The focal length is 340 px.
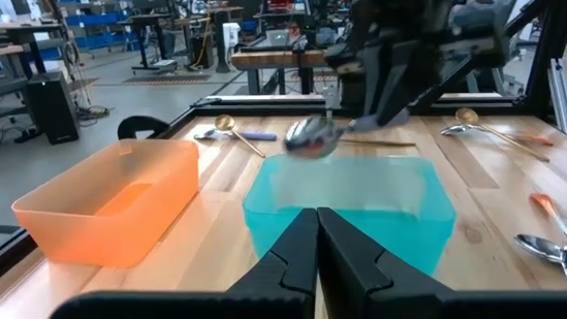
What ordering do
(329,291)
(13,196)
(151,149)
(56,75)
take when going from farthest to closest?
1. (56,75)
2. (13,196)
3. (151,149)
4. (329,291)

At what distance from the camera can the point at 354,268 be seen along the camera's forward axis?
66 millimetres

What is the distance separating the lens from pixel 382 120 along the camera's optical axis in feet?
1.01

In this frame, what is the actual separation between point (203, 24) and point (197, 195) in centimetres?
527.8

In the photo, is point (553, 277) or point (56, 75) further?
point (56, 75)

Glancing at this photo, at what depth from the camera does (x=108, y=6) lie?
16.099 feet

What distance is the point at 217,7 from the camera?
187.20 inches

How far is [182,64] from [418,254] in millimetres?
5928

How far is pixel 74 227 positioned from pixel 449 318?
0.35 m

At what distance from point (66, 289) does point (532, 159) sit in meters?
0.62

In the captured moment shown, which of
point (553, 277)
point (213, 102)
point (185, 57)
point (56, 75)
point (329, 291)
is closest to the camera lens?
point (329, 291)

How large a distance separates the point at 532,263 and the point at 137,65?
20.498 ft

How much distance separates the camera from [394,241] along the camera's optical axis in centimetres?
29.3

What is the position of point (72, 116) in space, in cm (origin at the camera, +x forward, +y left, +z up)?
(332.8, 208.4, 42.8)

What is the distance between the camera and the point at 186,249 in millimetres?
357

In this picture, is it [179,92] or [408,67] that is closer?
[408,67]

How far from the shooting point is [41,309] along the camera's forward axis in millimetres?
293

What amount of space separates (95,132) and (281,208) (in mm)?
3610

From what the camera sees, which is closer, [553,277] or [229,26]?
[553,277]

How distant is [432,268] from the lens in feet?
1.00

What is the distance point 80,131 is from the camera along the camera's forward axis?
137.59 inches

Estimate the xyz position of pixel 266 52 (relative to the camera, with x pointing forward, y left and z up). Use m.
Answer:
(1.780, 0.087, 0.566)

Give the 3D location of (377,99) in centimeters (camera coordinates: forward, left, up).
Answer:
(32.0, -9.0, 5.7)
